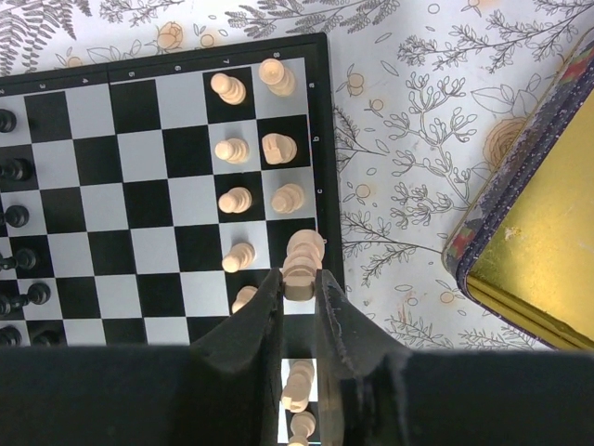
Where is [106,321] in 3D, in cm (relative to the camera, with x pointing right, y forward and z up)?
(-13.6, 28.6, -7.0)

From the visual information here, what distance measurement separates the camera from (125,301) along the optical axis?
281mm

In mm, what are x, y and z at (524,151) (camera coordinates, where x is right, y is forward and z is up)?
(122, 213, 38)

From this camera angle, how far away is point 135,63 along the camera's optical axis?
10.12 inches

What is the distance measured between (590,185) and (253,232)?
20.6 cm

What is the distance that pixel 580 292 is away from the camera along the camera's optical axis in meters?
0.245

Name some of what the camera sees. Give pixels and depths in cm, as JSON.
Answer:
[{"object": "open gold tin", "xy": [593, 214], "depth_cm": 23.6}]

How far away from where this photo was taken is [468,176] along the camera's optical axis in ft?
0.815

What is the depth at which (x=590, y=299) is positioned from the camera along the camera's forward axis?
9.62 inches

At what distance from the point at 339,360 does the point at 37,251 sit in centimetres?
29.1

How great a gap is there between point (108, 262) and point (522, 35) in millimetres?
301

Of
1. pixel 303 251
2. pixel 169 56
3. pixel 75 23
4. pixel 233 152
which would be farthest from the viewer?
pixel 75 23

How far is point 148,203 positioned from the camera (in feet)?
0.881

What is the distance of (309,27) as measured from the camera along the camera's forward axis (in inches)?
9.85

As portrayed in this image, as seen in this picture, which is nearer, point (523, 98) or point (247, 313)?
point (247, 313)

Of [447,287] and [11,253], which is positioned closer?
[447,287]

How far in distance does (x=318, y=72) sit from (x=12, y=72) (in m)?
0.222

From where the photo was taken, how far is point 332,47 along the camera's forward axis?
0.250 metres
